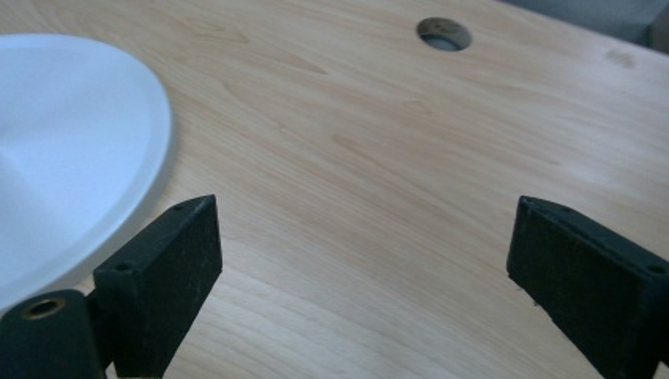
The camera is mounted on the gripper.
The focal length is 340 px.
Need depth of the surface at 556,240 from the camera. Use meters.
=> 0.079 m.
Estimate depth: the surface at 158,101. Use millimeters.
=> Depth: 220 mm.
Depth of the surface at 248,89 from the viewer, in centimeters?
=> Somewhere near 24.7 cm.
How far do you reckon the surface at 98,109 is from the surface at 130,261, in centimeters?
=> 19.5 cm or so.
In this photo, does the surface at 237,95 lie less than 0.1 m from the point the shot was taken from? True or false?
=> false
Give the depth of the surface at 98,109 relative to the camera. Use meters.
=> Close to 0.212 m.
